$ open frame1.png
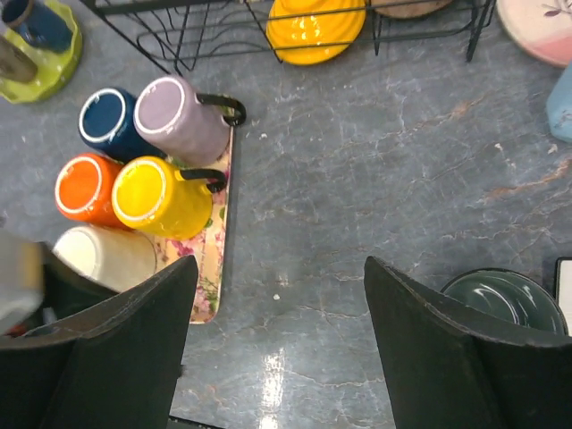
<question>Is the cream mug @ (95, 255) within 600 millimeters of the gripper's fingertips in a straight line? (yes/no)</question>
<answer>yes</answer>
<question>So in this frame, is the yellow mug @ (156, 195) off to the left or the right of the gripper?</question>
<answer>left</answer>
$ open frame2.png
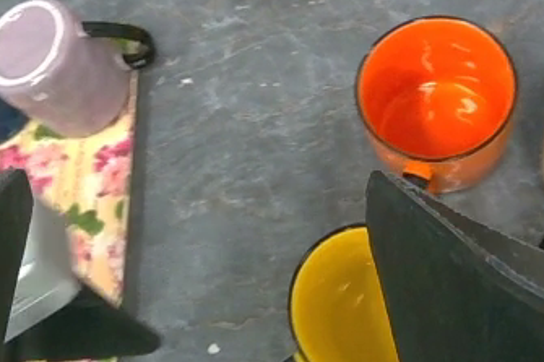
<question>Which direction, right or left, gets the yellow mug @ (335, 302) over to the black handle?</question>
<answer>left</answer>
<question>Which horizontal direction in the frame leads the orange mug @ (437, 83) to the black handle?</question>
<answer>left</answer>
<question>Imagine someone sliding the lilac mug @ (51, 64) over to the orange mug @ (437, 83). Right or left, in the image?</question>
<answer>right</answer>
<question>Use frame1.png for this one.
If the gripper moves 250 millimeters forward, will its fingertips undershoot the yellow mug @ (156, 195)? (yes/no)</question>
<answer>no</answer>
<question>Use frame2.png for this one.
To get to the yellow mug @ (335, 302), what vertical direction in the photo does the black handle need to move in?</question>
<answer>down</answer>
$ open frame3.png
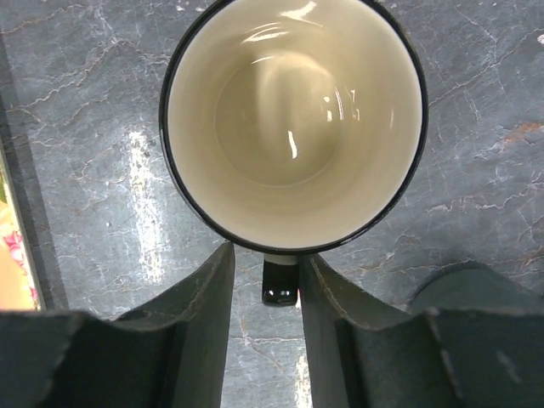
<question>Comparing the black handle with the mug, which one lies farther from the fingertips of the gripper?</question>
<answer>mug</answer>
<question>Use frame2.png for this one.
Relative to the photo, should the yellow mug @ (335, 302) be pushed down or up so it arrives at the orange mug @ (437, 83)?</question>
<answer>up</answer>
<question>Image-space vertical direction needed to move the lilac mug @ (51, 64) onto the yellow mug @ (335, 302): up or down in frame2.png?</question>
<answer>down</answer>
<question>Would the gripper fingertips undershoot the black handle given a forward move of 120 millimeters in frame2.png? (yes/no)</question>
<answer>yes</answer>
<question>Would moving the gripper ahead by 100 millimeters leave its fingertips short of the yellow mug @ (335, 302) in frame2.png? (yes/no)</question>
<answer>no</answer>
